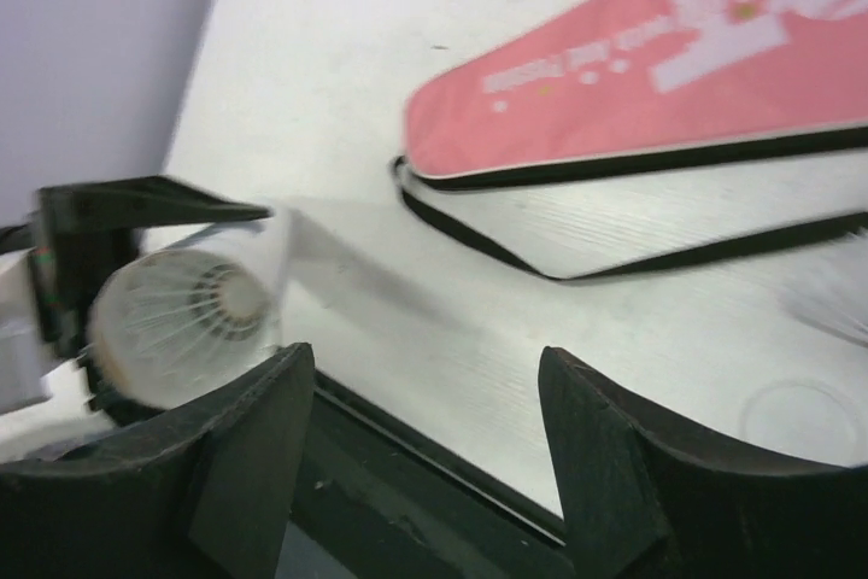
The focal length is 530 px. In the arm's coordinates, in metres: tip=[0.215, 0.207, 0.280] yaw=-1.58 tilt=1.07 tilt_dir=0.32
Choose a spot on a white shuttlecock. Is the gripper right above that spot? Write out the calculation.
White shuttlecock: pixel (849, 298)
Where the gripper would land: (623, 348)
Gap right in the picture ≈ 0.139 m
Gap up in the picture ≈ 0.031 m
Picture right, in the arm's axes = (cos(yaw), sin(yaw)) = (cos(-1.58), sin(-1.58)) = (-0.009, -1.000)
Picture up, in the arm's axes = (-sin(yaw), cos(yaw)) = (1.000, -0.009)
Move = gap right × picture right + gap up × picture up = 0.139 × (-0.009, -1.000) + 0.031 × (1.000, -0.009) = (0.030, -0.139) m
Target = tip + move = (0.215, 0.207) + (0.030, -0.139) = (0.245, 0.068) m
Length of the move = √(0.030² + (-0.139)²) = 0.142 m
Lined up (within 0.02 m)? 0.142 ≥ 0.02, so no
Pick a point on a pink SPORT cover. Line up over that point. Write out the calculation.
Pink SPORT cover: pixel (643, 77)
Where the gripper would land: (623, 348)
Gap right in the picture ≈ 0.025 m
Gap up in the picture ≈ 0.200 m
Picture right, in the arm's axes = (cos(yaw), sin(yaw)) = (cos(-1.58), sin(-1.58)) = (-0.009, -1.000)
Picture up, in the arm's axes = (-sin(yaw), cos(yaw)) = (1.000, -0.009)
Move = gap right × picture right + gap up × picture up = 0.025 × (-0.009, -1.000) + 0.200 × (1.000, -0.009) = (0.200, -0.027) m
Target = tip + move = (0.215, 0.207) + (0.200, -0.027) = (0.415, 0.180) m
Length of the move = √(0.200² + (-0.027)²) = 0.202 m
Already lined up (within 0.02 m)? 0.202 ≥ 0.02, so no
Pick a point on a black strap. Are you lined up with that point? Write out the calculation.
Black strap: pixel (802, 234)
Where the gripper would land: (623, 348)
Gap right in the picture ≈ 0.117 m
Gap up in the picture ≈ 0.075 m
Picture right, in the arm's axes = (cos(yaw), sin(yaw)) = (cos(-1.58), sin(-1.58)) = (-0.009, -1.000)
Picture up, in the arm's axes = (-sin(yaw), cos(yaw)) = (1.000, -0.009)
Move = gap right × picture right + gap up × picture up = 0.117 × (-0.009, -1.000) + 0.075 × (1.000, -0.009) = (0.074, -0.118) m
Target = tip + move = (0.215, 0.207) + (0.074, -0.118) = (0.289, 0.089) m
Length of the move = √(0.074² + (-0.118)²) = 0.139 m
Lined up (within 0.02 m)? 0.139 ≥ 0.02, so no
